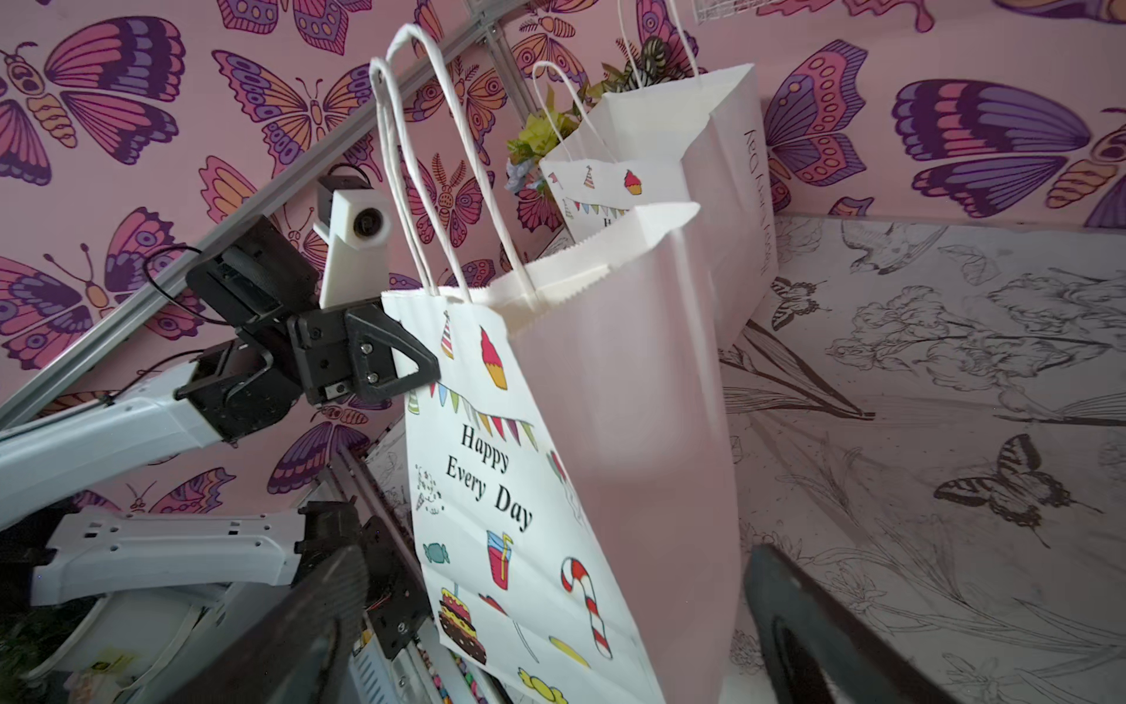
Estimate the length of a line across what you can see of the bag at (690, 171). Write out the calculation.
Actual size: about 27.7 cm
Edges: (598, 104), (774, 233)
Size in pixels = sqrt((774 - 598)^2 + (233 - 104)^2) = 218 px
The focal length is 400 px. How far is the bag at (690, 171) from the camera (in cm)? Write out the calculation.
Distance from the camera = focal length * actual size / size in pixels = 400 * 27.7 / 218 = 50.8 cm
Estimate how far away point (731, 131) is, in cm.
39.1
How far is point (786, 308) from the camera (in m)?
0.527
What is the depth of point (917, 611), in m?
0.311
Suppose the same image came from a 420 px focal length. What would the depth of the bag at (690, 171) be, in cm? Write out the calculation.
Distance from the camera = focal length * actual size / size in pixels = 420 * 27.7 / 218 = 53.4 cm
